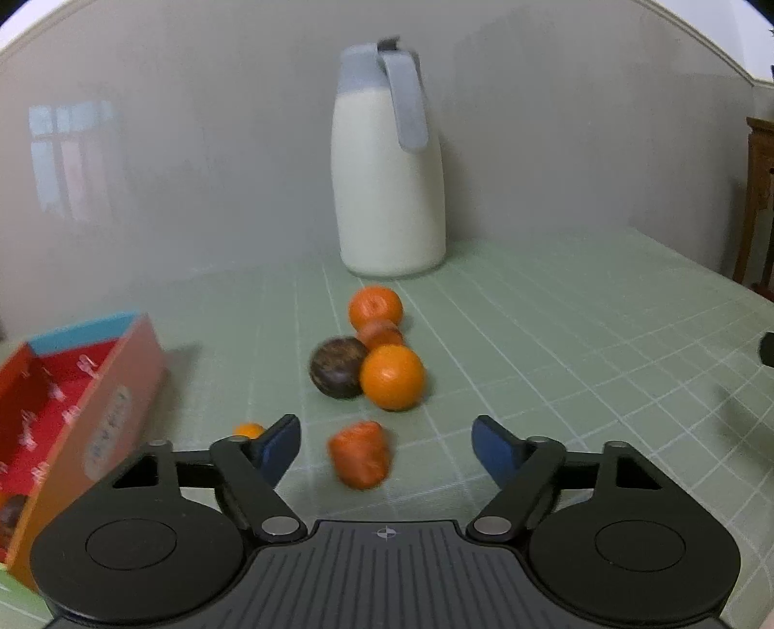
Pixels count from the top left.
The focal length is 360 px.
What gripper opening do I need for the orange fruit near (x=391, y=372)?
3.6 centimeters
